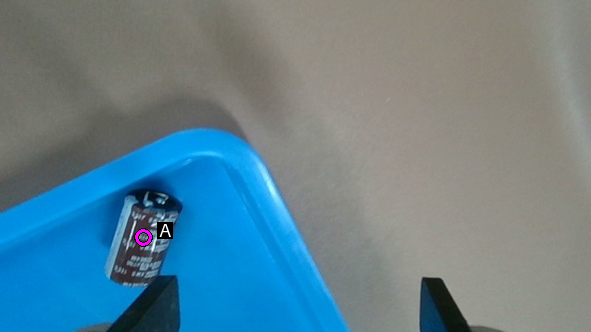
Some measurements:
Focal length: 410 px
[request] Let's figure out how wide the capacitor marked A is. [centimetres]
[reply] 2.8
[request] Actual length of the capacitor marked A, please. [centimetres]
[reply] 5.1
